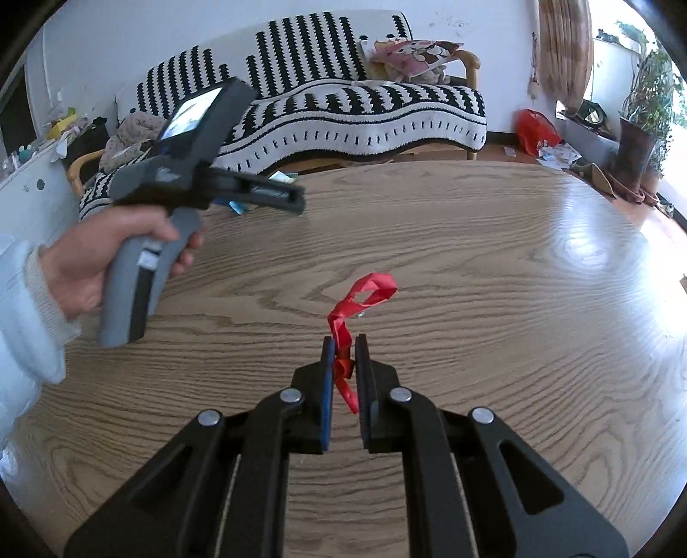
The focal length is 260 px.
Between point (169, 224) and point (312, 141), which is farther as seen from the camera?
point (312, 141)

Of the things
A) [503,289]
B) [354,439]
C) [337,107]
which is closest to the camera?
[354,439]

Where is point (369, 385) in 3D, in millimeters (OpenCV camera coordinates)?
(8, 34, 82)

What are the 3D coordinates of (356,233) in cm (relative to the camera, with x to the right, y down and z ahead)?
(1.0, -4.2, 22.6)

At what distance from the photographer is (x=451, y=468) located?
0.150 feet

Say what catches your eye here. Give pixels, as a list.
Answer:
- twisted red ribbon (365, 295)

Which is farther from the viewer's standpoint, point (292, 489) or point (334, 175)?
point (334, 175)

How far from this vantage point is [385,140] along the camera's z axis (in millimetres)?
723

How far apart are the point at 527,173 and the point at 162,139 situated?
1.405 ft

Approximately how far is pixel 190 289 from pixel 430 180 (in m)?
0.277

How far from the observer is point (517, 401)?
0.371 ft

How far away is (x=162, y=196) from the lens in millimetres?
125

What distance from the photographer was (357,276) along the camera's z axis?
0.629ft

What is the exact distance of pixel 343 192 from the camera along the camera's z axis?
0.279 meters

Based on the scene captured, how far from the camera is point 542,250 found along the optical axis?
0.610ft

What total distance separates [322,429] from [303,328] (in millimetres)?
104

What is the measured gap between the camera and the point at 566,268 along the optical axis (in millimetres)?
169

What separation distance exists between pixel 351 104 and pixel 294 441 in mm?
820
